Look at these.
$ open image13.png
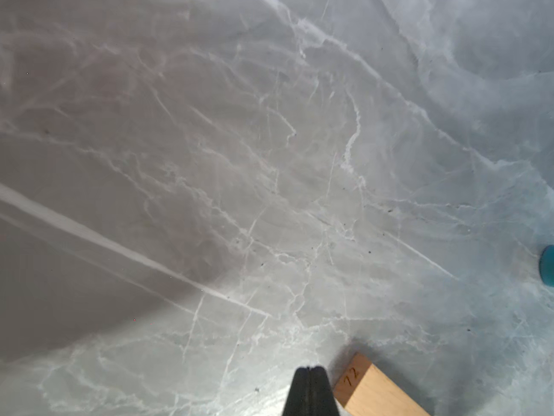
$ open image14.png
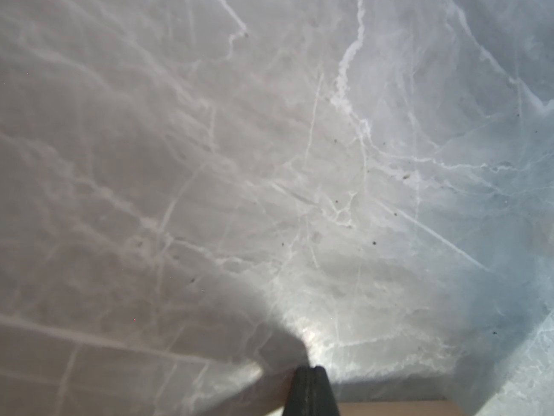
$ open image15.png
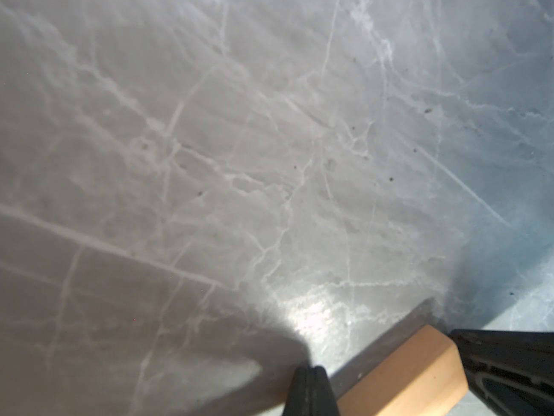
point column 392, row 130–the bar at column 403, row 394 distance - 8 centimetres
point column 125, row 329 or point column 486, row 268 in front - Point column 125, row 329
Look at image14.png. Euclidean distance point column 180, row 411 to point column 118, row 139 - 7 centimetres
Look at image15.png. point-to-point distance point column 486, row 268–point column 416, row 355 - 5 centimetres
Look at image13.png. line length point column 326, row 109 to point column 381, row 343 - 13 centimetres
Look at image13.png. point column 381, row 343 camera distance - 16 centimetres
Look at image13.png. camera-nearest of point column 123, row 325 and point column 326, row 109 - Point column 123, row 325
